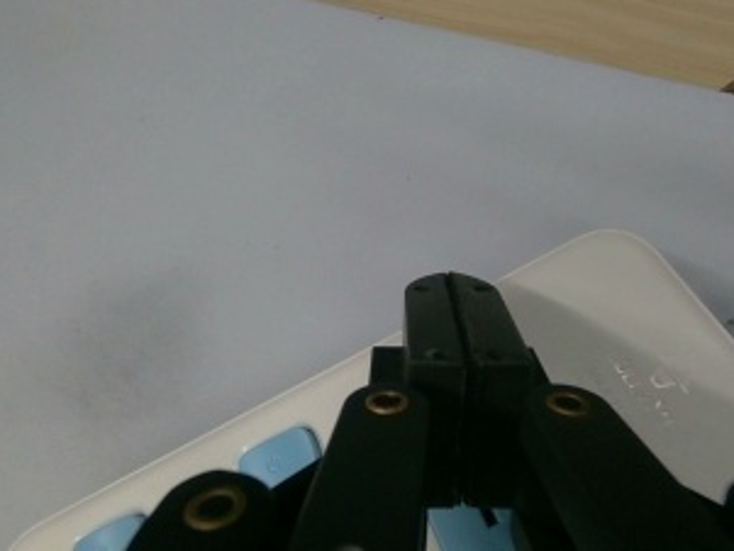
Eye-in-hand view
**Question:** How far back from the lens is the spot at pixel (286, 37)?
**Answer:** 22.7 cm

**Question:** Taking the spot at pixel (67, 540) as the closer one, how much farther is the spot at pixel (371, 157)?
**Answer:** 5.8 cm

**Question:** How far off is the spot at pixel (35, 510) from whoever took this picture?
**Answer:** 16.4 cm

